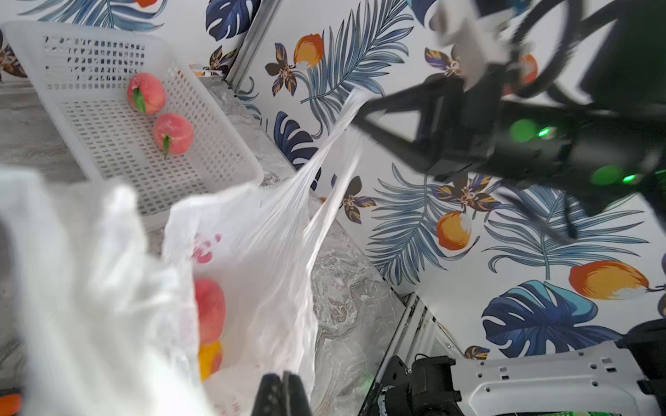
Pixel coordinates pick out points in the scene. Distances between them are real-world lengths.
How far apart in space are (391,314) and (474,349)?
24.0 centimetres

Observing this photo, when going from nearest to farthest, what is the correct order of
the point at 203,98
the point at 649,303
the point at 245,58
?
the point at 203,98
the point at 649,303
the point at 245,58

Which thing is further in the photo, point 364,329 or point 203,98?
point 364,329

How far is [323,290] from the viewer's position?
0.62 metres

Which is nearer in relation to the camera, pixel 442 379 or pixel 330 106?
pixel 442 379

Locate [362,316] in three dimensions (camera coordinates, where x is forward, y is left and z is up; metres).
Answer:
(0.660, -0.055, -0.213)

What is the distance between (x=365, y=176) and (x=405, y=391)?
450 mm

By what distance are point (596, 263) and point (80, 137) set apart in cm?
92.1

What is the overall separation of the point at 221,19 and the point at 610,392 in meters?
0.87

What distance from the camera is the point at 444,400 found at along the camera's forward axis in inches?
18.06

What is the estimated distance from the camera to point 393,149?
0.946ft

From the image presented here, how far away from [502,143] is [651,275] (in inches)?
21.93

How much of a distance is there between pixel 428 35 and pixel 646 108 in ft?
1.54

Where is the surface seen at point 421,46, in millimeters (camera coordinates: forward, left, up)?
(654, -165, 296)

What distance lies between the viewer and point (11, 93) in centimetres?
40.8

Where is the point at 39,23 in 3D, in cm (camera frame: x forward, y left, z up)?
(38.5, 41.7, 24.6)

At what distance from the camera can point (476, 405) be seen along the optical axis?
44.8 centimetres

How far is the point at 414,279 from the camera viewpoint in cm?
82.1

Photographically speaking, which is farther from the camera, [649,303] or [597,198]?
[649,303]

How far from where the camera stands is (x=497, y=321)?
755mm

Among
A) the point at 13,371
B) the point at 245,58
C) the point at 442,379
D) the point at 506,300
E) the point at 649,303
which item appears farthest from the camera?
the point at 245,58

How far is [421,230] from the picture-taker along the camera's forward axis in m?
0.77

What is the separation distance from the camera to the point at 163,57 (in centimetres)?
56.6
